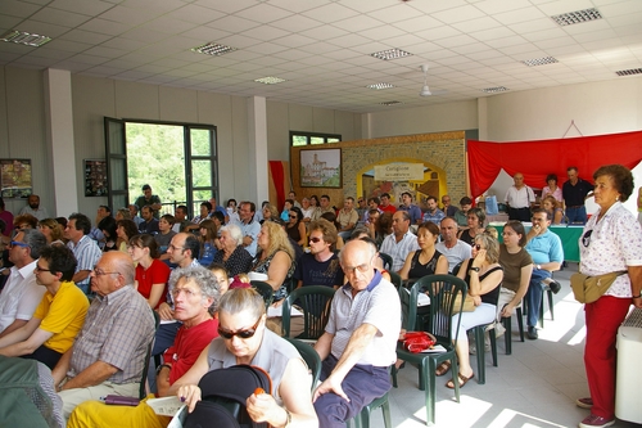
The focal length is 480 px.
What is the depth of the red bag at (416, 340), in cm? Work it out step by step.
Opposite edges: (400, 340), (435, 340)
Real size ≈ 22.4 cm
Apparent size = 435 - 400 = 35 px
Distance = focal length * real size / apparent size = 480 * 22.4 / 35 = 307.2 cm
